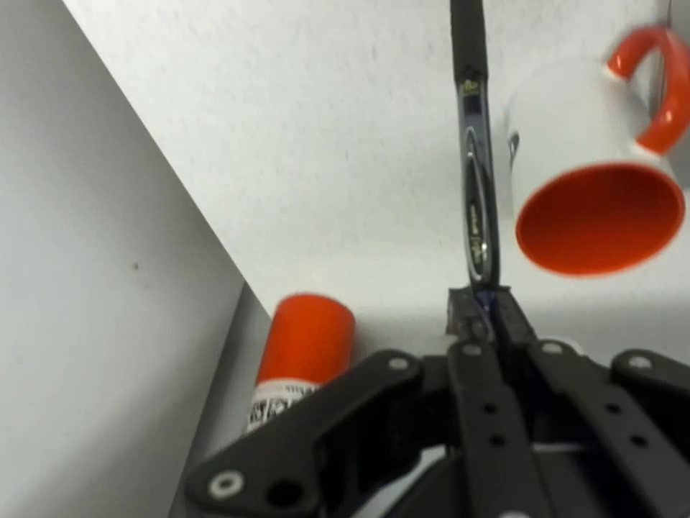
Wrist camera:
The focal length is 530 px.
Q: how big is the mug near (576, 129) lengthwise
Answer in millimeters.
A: 123 millimeters
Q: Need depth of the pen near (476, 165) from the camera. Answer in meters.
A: 0.164 meters
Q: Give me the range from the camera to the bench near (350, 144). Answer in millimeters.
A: 377 millimeters
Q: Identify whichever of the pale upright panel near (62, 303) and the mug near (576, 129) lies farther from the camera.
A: the pale upright panel
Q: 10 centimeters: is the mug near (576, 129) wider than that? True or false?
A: false
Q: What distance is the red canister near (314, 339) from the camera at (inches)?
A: 19.1 inches
